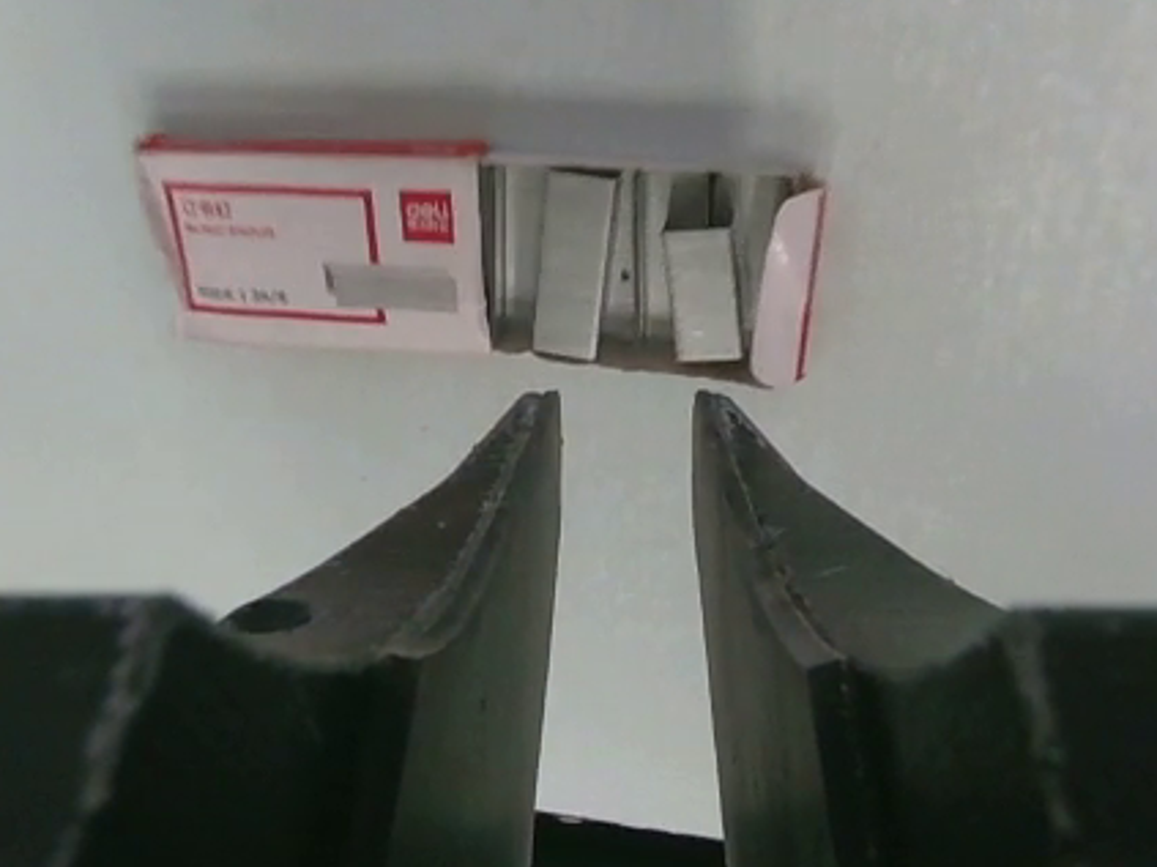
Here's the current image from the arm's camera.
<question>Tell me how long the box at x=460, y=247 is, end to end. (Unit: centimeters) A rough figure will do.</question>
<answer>12 cm</answer>
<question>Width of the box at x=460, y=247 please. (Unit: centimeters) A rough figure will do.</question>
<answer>4 cm</answer>
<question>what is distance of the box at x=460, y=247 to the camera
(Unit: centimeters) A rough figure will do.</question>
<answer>19 cm</answer>
